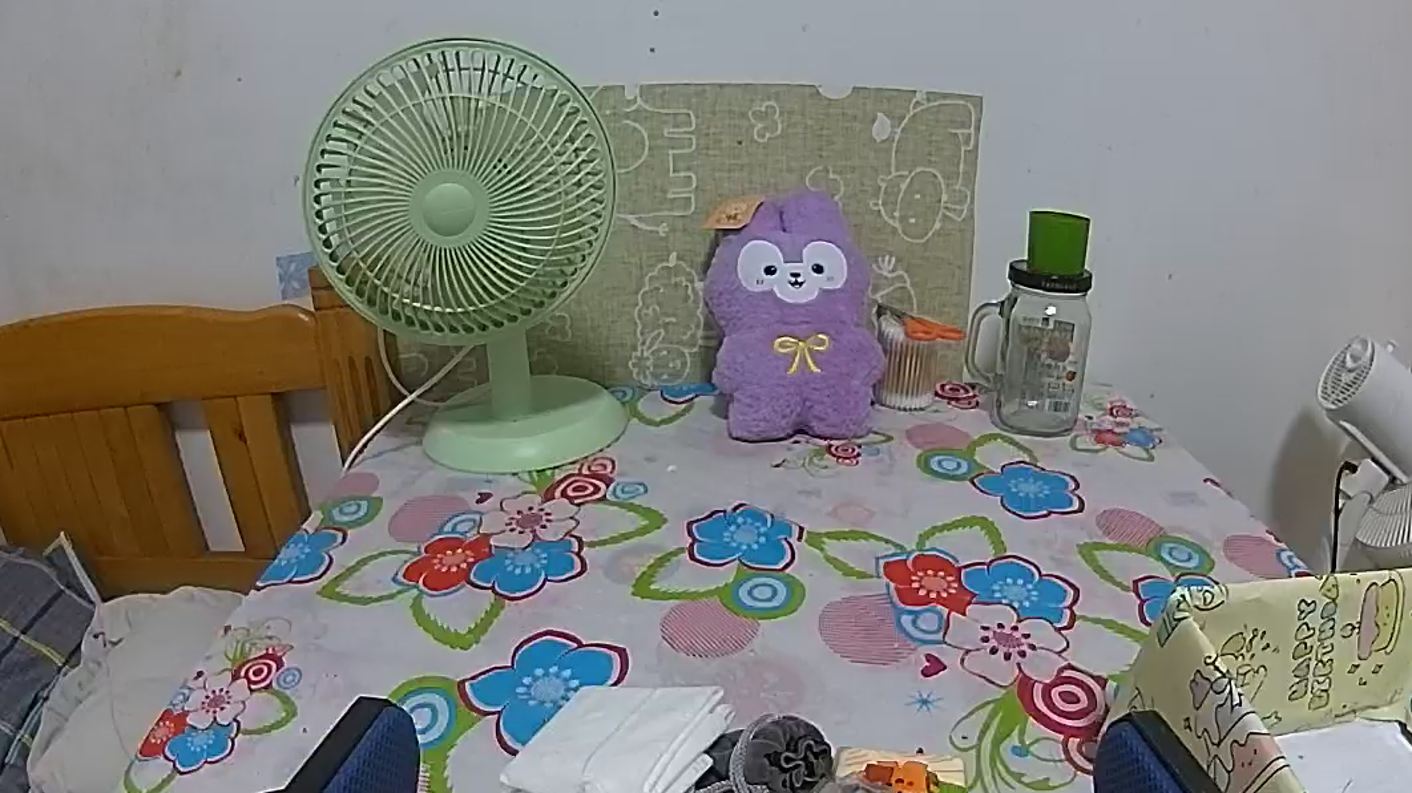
Q1. will need to grip the purple plush toy @ (799, 361), how wide is it
Give it in cm. Number only.
A1. 12.1

Q2. How far back from the lens is the green lid @ (1059, 235)? Give it in cm. Number only.
A2. 60.5

Q3. camera to the green desk fan @ (460, 187) distance pls
Give it in cm. Number only.
A3. 46.9

